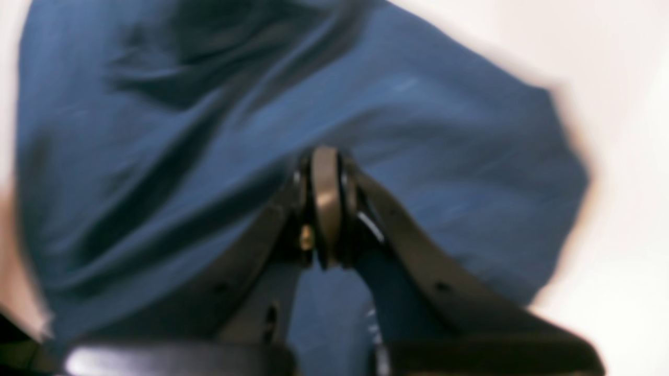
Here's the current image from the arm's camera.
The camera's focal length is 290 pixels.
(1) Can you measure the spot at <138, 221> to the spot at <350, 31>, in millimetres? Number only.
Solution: 250
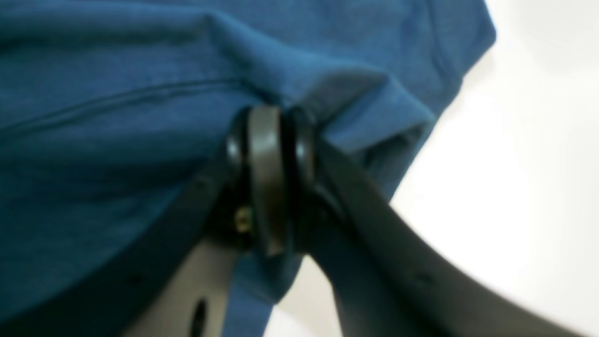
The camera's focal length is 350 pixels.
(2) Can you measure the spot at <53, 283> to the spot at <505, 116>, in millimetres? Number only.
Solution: 216
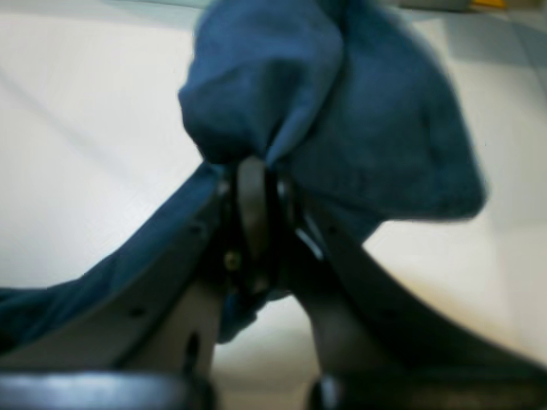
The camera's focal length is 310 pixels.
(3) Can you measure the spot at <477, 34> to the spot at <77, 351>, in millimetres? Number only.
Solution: 640
